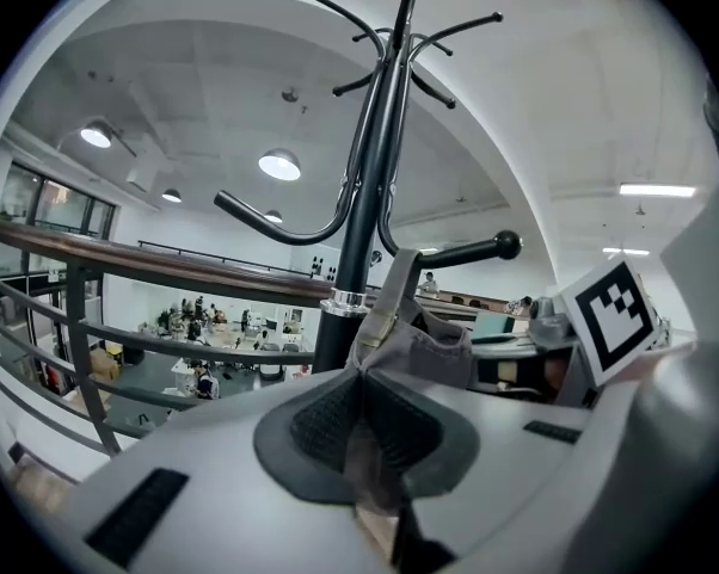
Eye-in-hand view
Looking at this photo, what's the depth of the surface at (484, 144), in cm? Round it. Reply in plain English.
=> In this image, the depth of the surface at (484, 144) is roughly 93 cm.
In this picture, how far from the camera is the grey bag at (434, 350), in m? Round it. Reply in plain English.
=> Along the camera's viewing axis, the grey bag at (434, 350) is 0.12 m out.
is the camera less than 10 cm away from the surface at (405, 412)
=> yes
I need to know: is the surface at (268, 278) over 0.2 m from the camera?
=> yes
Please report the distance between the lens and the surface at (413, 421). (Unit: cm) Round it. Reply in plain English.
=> The surface at (413, 421) is at a depth of 7 cm.
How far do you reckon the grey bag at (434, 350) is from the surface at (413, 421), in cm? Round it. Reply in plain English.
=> The direct distance between the grey bag at (434, 350) and the surface at (413, 421) works out to 6 cm.
